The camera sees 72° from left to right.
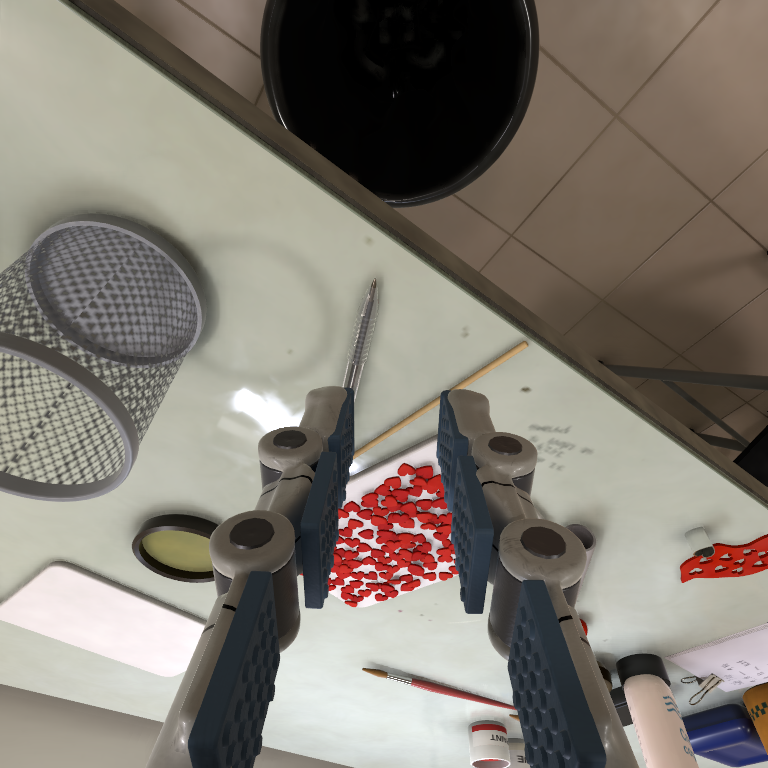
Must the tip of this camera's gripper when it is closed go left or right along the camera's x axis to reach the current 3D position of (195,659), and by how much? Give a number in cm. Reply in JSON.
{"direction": "left", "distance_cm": 3.2}

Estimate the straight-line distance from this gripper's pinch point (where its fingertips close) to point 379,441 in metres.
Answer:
0.184

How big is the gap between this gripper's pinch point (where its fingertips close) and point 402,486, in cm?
21.3

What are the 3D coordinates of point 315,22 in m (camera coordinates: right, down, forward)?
(-0.084, -0.446, 0.644)

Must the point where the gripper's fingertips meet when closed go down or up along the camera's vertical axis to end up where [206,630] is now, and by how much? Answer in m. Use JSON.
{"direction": "down", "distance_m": 0.020}

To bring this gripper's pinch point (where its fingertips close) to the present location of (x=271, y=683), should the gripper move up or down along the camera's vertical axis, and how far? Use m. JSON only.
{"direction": "down", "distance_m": 0.032}

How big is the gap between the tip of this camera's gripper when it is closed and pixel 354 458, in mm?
198

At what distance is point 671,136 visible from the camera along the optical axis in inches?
35.14

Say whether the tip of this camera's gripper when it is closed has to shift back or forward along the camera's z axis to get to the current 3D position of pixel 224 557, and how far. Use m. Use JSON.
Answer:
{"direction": "back", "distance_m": 0.051}

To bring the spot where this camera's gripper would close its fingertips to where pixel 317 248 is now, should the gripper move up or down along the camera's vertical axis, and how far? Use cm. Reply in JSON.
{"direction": "up", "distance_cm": 8.2}

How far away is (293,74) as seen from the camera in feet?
1.862

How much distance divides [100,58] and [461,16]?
0.704m

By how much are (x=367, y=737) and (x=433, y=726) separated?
3.94 inches

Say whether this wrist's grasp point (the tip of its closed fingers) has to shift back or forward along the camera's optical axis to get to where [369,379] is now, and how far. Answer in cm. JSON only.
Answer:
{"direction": "forward", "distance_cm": 15.6}

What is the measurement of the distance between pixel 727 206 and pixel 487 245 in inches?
17.32

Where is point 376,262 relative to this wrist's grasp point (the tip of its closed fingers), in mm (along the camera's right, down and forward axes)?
(-7, -77, 109)

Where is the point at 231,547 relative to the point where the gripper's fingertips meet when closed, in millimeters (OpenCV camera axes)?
(-29, 9, -49)

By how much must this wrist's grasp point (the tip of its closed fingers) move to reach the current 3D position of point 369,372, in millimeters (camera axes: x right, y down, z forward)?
(-11, -25, 153)

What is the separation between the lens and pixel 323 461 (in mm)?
116

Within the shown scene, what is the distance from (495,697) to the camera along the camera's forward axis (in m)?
0.599
